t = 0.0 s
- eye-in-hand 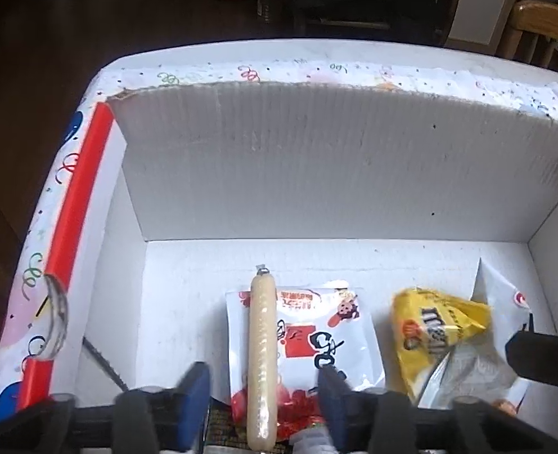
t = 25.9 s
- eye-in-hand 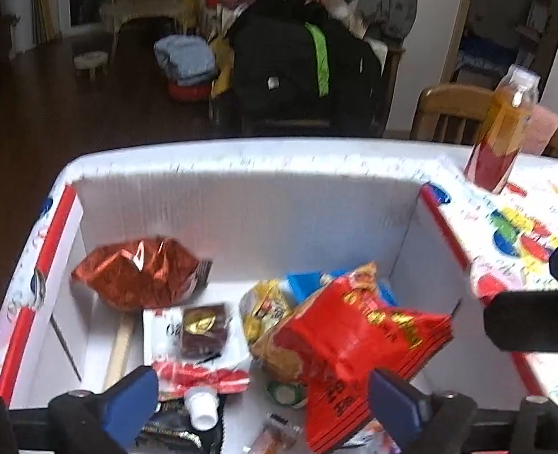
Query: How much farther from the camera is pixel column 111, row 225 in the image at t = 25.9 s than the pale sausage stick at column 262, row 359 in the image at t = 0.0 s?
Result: 141 millimeters
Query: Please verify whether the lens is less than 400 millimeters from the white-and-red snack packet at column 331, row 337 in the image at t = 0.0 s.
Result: yes
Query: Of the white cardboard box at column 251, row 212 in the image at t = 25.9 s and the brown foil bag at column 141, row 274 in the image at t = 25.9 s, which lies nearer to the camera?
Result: the brown foil bag
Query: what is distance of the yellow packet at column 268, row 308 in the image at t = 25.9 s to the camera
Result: 299 millimeters
